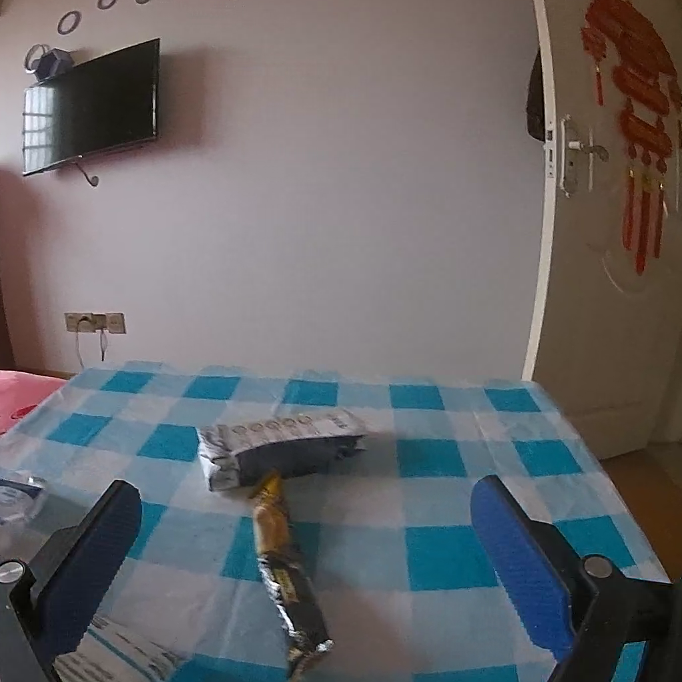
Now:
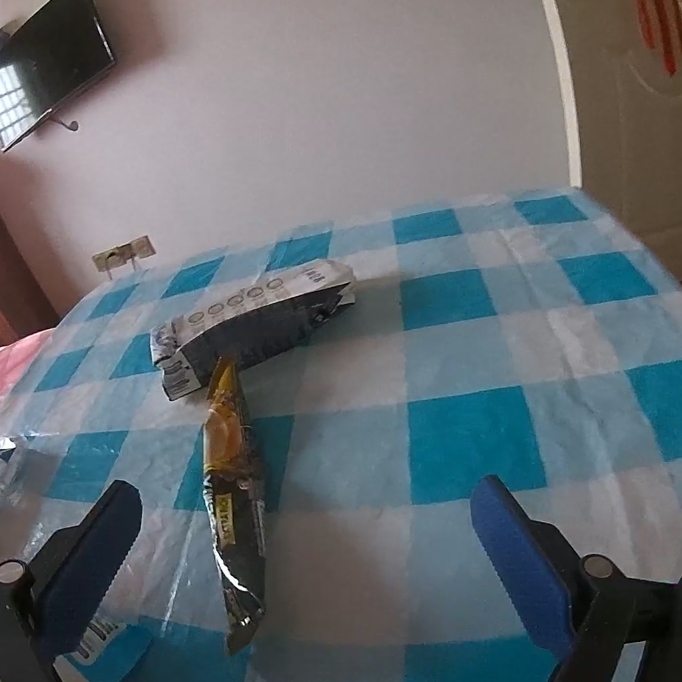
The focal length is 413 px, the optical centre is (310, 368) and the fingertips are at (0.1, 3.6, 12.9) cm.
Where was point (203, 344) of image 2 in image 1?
[253, 454]
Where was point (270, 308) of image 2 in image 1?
[309, 441]
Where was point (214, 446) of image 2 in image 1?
[265, 534]
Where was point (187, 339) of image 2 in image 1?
[238, 447]
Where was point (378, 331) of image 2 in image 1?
[381, 474]
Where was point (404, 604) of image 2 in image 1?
[411, 650]
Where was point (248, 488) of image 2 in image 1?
[297, 568]
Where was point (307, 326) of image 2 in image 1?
[332, 460]
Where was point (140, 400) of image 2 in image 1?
[176, 483]
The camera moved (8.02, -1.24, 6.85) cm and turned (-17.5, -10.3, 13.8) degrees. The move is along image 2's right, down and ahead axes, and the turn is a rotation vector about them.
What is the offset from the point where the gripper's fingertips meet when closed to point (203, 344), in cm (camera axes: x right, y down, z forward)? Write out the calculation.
In image 1: (253, 454)
Lens distortion: small
With the camera's turn undone = (253, 454) rotated by (17.5, 10.3, -13.8) degrees = (334, 329)
Shift in x = 334 - 203 = 131 px
Pixels from centre = 334 - 310 = 24 px
Depth = (focal length * move right - pixels from centre * move ahead) / shift = (413 * 8.02 - 24 * 6.85) / 131 = (3312.26 - 164.4) / 131 = 3147.86 / 131 = 24.0 cm
Right of the camera = (x - centre x) * depth / focal length = (203 - 310) * 24.0 / 413 = -6.2 cm
Down from the camera = (y - centre y) * depth / focal length = (344 - 368) * 24.0 / 413 = -1.4 cm
From the fingertips = (right, down, depth) - fingertips = (-6.2, -1.4, 24.0) - (0.1, 3.6, 12.9) = (-6.3, -5.0, 11.1) cm
Between the fingers? no
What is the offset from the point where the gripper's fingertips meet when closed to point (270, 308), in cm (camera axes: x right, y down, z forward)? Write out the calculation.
In image 1: (309, 441)
Lens distortion: small
With the camera's turn undone = (309, 441) rotated by (17.5, 10.3, -13.8) degrees = (386, 304)
Shift in x = 386 - 270 = 116 px
Pixels from centre = 386 - 310 = 76 px
Depth = (focal length * move right - pixels from centre * move ahead) / shift = (413 * 8.02 - 76 * 6.85) / 116 = (3312.26 - 520.6) / 116 = 2791.66 / 116 = 24.1 cm
Right of the camera = (x - centre x) * depth / focal length = (270 - 310) * 24.1 / 413 = -2.3 cm
Down from the camera = (y - centre y) * depth / focal length = (308 - 368) * 24.1 / 413 = -3.5 cm
From the fingertips = (right, down, depth) - fingertips = (-2.3, -3.5, 24.1) - (0.1, 3.6, 12.9) = (-2.4, -7.1, 11.2) cm
Between the fingers? no
